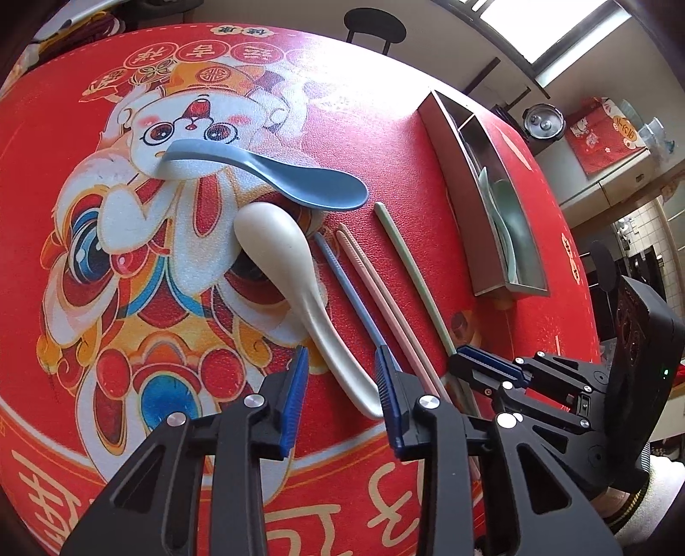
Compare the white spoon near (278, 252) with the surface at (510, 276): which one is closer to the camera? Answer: The white spoon near (278, 252).
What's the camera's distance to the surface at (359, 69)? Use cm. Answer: Around 28.6 centimeters.
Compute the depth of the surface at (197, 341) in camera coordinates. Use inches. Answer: Around 4.8 inches.
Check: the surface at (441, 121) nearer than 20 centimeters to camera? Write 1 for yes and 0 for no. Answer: 0
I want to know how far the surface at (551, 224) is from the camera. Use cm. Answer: Around 38.5 centimeters.
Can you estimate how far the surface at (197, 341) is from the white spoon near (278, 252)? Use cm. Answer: Around 6.5 centimeters.
